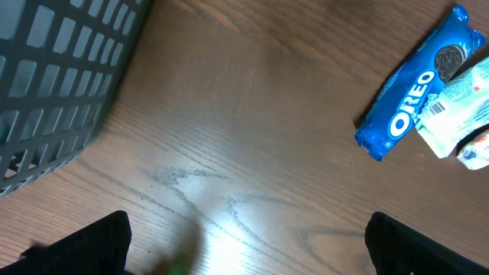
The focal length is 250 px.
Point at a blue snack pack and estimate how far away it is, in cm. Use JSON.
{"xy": [415, 85], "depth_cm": 29.4}
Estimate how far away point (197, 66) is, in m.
0.324
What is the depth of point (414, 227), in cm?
34.7
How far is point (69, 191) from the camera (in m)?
0.350
